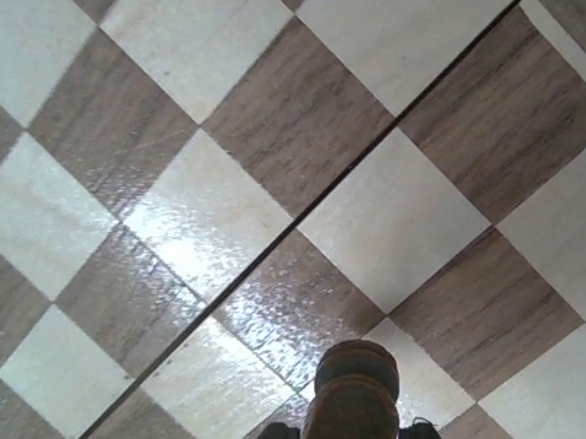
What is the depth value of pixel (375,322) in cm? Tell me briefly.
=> Its depth is about 12.6 cm.
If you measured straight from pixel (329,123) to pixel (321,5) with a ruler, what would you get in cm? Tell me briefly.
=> The distance is about 2.3 cm.
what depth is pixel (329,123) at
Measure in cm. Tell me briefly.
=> Estimated at 11.7 cm.
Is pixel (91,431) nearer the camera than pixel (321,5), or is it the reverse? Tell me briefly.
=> It's pixel (321,5).
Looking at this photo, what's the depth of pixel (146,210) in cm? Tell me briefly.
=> About 13.3 cm.
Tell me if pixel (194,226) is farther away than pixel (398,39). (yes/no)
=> Yes.
